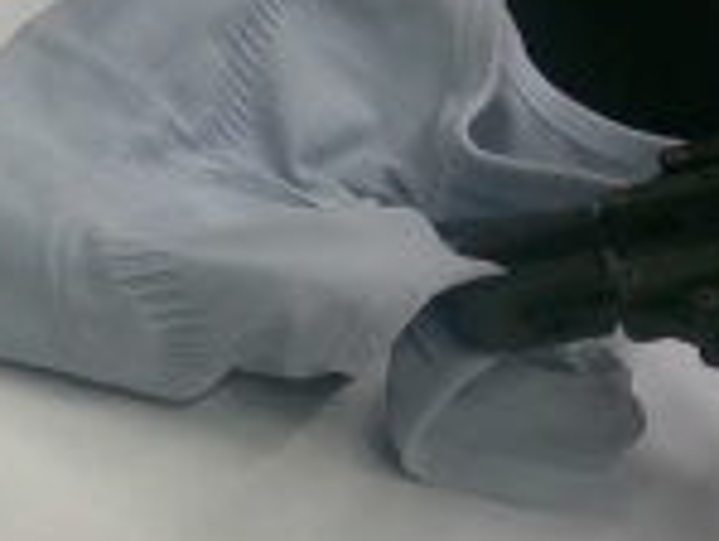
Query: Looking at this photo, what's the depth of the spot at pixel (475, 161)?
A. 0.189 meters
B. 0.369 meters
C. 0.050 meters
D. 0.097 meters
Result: B
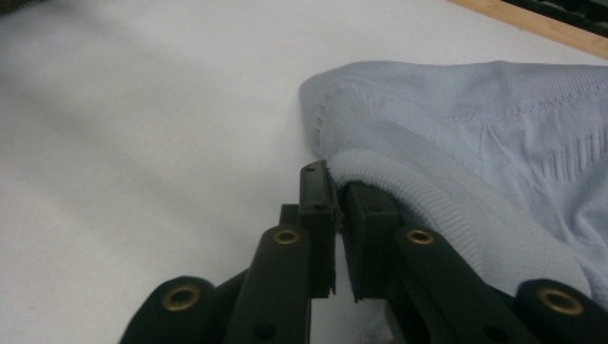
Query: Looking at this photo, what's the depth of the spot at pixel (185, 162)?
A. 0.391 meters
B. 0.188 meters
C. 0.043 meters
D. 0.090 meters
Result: B
